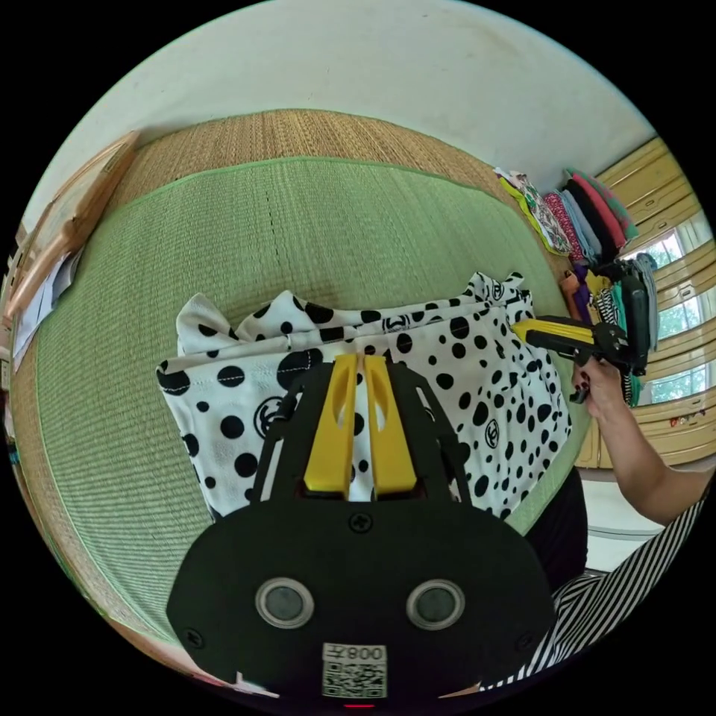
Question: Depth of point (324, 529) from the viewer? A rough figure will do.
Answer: 5 cm

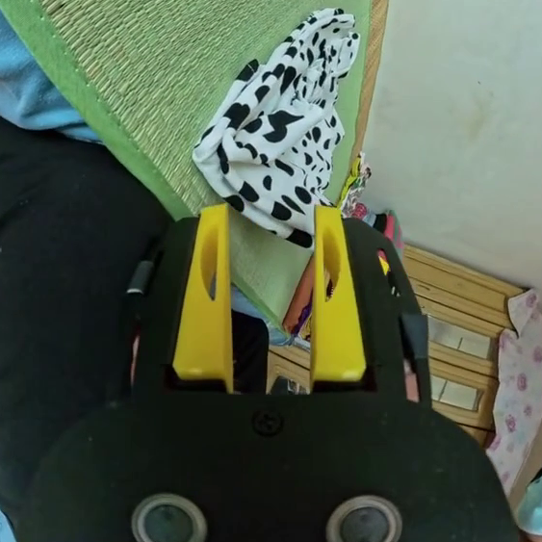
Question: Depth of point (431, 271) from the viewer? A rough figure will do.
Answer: 205 cm

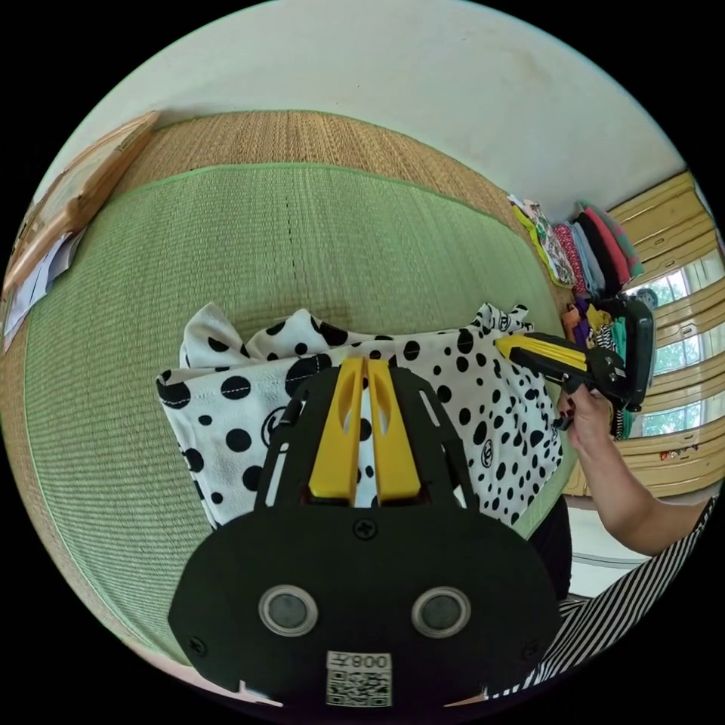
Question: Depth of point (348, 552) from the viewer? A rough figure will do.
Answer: 4 cm

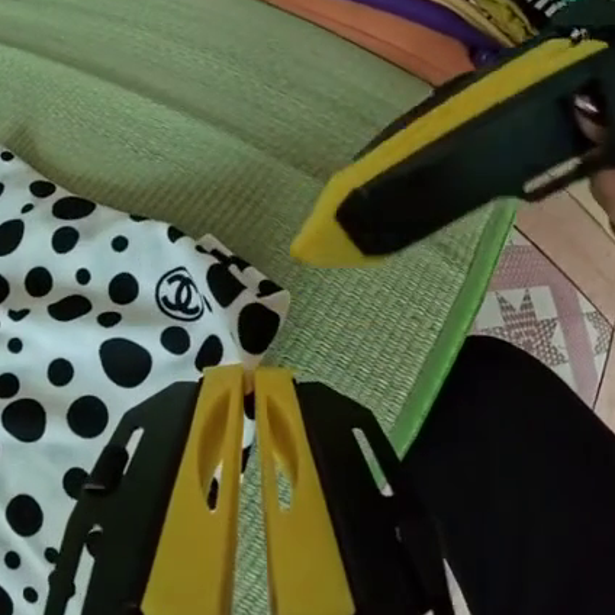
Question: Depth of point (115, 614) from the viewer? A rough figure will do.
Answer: 5 cm

